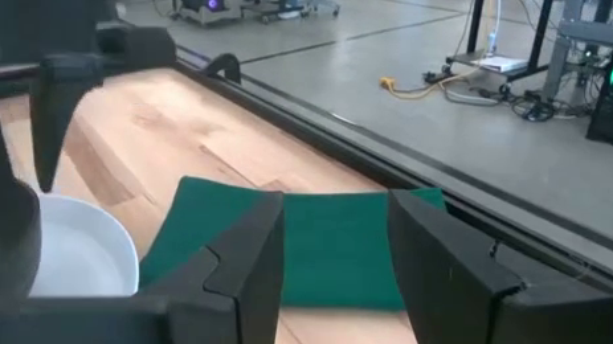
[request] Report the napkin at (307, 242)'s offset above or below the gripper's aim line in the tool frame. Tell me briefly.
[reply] You'd move 14.0 centimeters down.
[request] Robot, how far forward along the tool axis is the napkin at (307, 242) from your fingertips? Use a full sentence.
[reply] To be level with the napkin at (307, 242), the gripper must still advance 18.2 centimeters.
